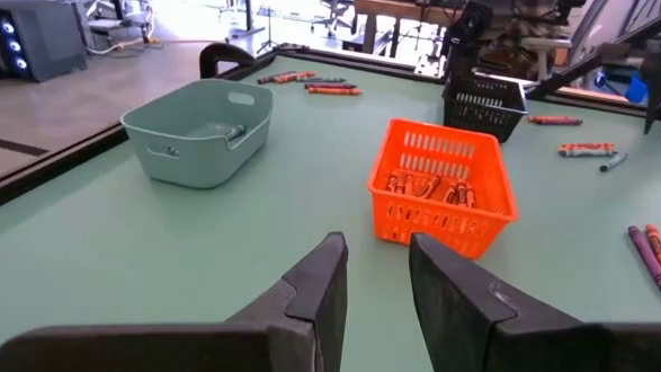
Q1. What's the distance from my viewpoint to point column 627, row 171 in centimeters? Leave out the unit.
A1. 49.3

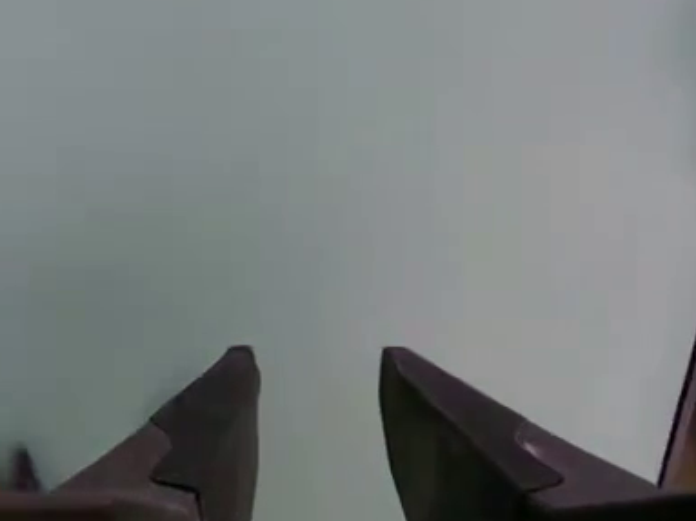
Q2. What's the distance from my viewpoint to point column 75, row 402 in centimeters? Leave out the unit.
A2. 14.1

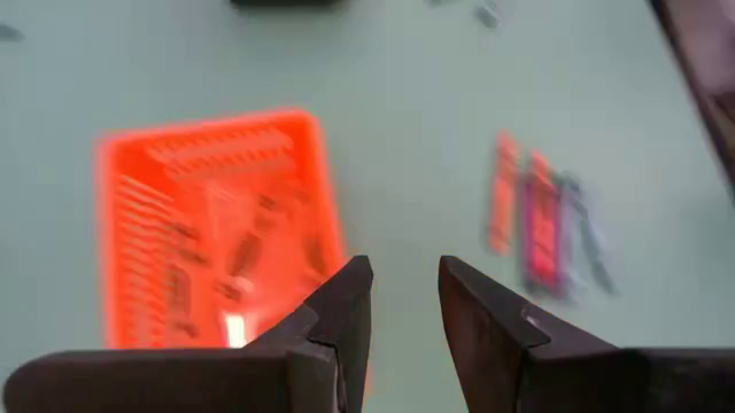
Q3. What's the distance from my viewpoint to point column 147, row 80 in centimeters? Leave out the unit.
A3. 26.9

